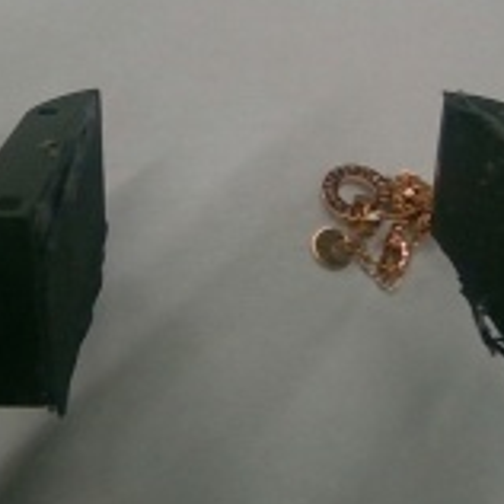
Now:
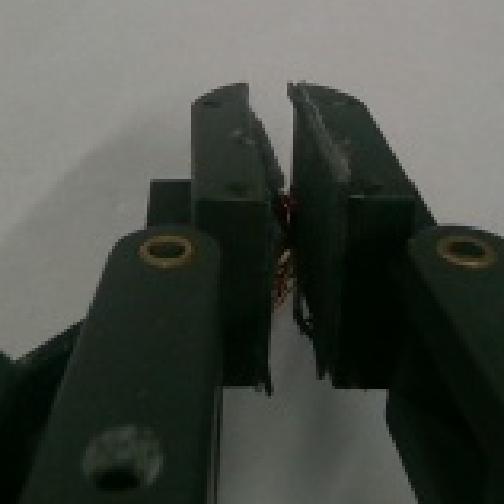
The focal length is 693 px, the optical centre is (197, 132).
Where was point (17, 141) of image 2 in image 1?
[201, 106]
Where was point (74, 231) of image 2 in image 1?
[250, 185]
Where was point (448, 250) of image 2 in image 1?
on the gripper
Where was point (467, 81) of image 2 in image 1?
out of view
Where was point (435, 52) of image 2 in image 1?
out of view
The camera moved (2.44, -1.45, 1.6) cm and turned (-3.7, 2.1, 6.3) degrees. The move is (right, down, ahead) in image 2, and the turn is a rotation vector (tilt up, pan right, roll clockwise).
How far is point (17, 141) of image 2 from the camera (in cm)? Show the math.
Same point in image 1: (201, 106)
Lens distortion: small
Without the rotation = (201, 106) rotated by (3.7, -2.1, -6.3) degrees = (170, 62)
Shift in x = 170 - 17 = 153 px
Pixels from centre = 170 - 197 = -27 px
Depth = (focal length · move right - pixels from centre · move ahead) / shift = (693 · 2.44 - (-27) · 1.6) / 153 = (1690.92 - (-43.2)) / 153 = 1734.12 / 153 = 11.3 cm
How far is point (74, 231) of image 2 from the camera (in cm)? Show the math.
Same point in image 1: (250, 185)
Lens distortion: small
Without the rotation = (250, 185) rotated by (3.7, -2.1, -6.3) degrees = (227, 135)
Shift in x = 227 - 74 = 153 px
Pixels from centre = 227 - 197 = 30 px
Depth = (focal length · move right - pixels from centre · move ahead) / shift = (693 · 2.44 - 30 · 1.6) / 153 = (1690.92 - 48) / 153 = 1642.92 / 153 = 10.7 cm
